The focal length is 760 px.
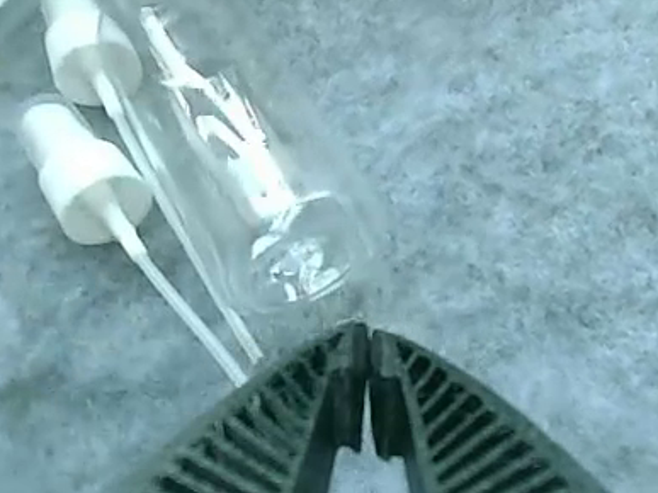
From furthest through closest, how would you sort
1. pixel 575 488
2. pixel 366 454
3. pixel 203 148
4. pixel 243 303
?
pixel 203 148
pixel 243 303
pixel 366 454
pixel 575 488

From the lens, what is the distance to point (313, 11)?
231 mm

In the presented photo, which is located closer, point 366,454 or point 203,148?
point 366,454

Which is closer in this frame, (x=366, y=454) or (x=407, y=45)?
(x=366, y=454)

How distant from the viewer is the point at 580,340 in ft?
0.556

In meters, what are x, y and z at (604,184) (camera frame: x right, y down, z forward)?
(0.068, -0.015, 0.184)

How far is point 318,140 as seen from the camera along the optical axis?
209 mm

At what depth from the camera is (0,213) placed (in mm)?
222

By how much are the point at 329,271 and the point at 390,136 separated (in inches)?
1.62

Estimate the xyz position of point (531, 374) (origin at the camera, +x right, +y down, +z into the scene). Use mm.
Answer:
(45, 29, 169)

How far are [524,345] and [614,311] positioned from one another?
0.073 ft

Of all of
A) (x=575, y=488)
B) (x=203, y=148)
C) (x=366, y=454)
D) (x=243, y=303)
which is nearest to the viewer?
(x=575, y=488)

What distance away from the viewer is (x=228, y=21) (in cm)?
23.6

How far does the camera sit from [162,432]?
0.184m

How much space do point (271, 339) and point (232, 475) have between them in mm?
93

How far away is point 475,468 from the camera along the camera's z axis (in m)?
0.094

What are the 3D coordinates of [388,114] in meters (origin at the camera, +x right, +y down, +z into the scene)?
(0.016, -0.036, 0.208)

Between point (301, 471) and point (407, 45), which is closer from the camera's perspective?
point (301, 471)

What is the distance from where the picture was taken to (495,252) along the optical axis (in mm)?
183

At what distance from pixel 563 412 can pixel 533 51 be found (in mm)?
100

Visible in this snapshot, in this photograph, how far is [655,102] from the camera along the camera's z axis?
191 millimetres

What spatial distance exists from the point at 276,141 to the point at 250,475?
0.128 meters
